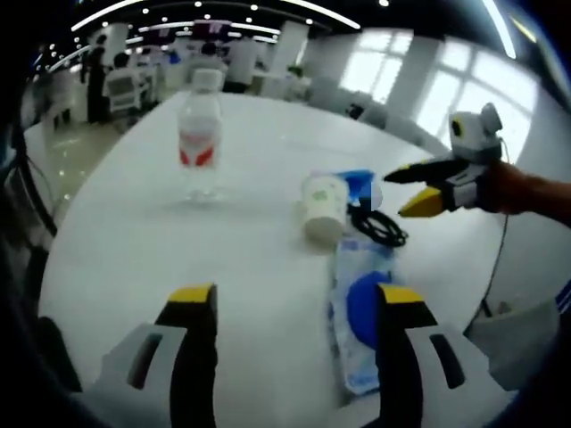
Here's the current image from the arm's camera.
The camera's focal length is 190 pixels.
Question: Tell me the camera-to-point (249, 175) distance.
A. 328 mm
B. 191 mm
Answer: A. 328 mm

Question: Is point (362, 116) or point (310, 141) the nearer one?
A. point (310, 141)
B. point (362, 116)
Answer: A. point (310, 141)

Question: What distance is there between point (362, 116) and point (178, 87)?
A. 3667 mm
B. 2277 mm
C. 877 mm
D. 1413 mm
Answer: B. 2277 mm

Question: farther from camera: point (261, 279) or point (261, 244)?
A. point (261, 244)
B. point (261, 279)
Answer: A. point (261, 244)

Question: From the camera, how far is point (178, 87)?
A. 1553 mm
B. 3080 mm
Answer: A. 1553 mm

